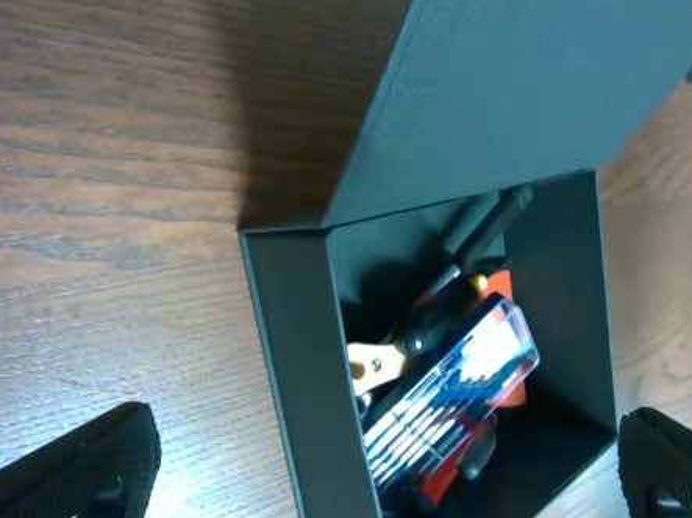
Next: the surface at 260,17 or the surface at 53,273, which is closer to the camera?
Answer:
the surface at 53,273
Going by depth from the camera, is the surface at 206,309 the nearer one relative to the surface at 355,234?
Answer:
yes
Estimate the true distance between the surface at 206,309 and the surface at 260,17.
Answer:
14.9cm
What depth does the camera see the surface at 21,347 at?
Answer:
20.9cm
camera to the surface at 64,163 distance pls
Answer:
21.5cm
